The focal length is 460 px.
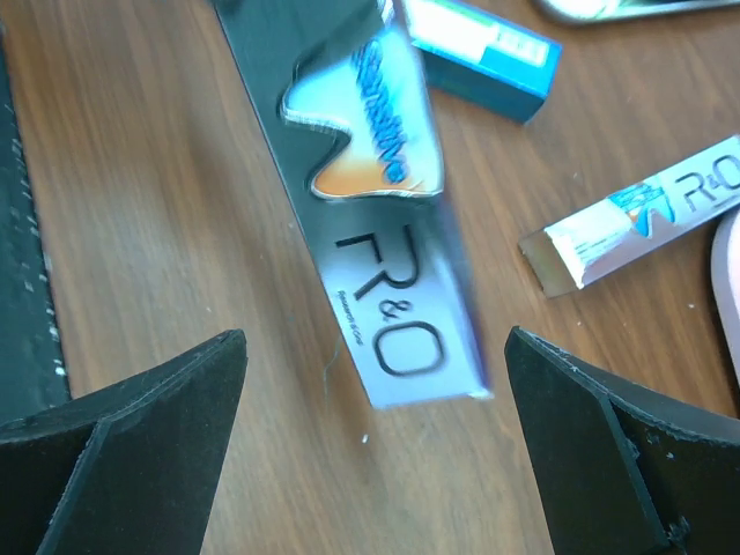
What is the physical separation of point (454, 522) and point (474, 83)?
12.04 inches

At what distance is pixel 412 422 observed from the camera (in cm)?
29.8

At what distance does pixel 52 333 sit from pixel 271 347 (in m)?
0.133

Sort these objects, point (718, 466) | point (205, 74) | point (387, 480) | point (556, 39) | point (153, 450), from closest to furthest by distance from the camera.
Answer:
point (718, 466)
point (153, 450)
point (387, 480)
point (205, 74)
point (556, 39)

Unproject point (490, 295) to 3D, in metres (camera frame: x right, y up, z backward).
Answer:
(0.080, -0.008, -0.326)

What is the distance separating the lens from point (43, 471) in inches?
2.43

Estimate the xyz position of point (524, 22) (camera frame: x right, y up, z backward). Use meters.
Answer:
(0.125, 0.225, -0.387)

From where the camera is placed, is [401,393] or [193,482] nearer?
[193,482]

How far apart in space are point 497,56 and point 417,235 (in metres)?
0.242

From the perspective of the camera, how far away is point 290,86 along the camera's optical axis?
142mm

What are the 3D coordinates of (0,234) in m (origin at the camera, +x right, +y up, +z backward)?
(-0.239, 0.032, -0.283)

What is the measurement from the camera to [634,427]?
7.5cm

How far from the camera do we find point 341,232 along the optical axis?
0.155m

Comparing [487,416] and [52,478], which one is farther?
[487,416]

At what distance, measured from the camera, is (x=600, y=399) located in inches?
3.43

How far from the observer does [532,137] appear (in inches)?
14.24

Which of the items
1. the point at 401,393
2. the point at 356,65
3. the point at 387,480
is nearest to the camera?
the point at 356,65

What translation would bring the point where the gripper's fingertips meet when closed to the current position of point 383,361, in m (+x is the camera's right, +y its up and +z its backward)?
(0.003, -0.010, -0.017)

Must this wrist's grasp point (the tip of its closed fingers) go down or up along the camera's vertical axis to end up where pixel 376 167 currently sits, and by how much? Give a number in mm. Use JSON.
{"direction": "up", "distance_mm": 55}

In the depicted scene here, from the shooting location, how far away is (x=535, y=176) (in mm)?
354

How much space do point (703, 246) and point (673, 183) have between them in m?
0.076

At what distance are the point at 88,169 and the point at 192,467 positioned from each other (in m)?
0.275

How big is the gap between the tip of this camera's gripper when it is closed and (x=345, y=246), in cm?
3.3

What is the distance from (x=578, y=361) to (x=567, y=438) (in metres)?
0.020

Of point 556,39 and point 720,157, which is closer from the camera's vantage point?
point 720,157

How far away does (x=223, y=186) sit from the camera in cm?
31.5

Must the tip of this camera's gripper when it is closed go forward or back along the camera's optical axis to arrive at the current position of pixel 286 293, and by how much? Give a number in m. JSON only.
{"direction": "forward", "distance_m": 0.155}
